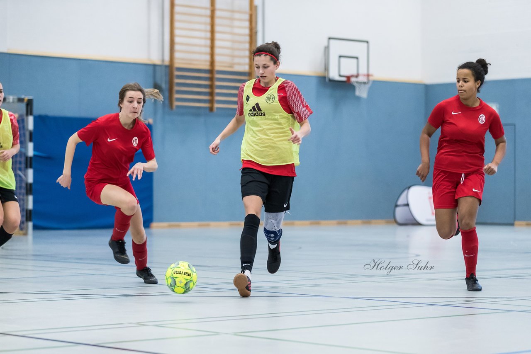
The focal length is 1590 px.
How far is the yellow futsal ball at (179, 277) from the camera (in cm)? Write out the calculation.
Edge pixels: (181, 260), (181, 294)
True span: about 21.8 cm
Span in pixels = 294 - 260 = 34 px
Distance = focal length * true span / span in pixels = 1590 * 21.8 / 34 = 1019.5 cm
